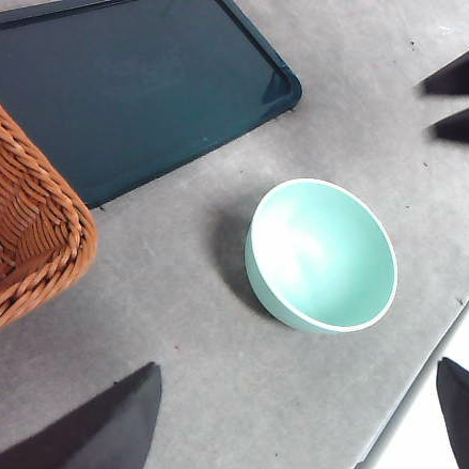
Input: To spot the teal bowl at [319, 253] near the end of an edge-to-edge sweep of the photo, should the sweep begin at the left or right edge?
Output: left
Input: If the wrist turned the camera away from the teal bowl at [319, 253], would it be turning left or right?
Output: left
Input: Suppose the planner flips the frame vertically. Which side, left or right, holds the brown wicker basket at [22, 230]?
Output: left
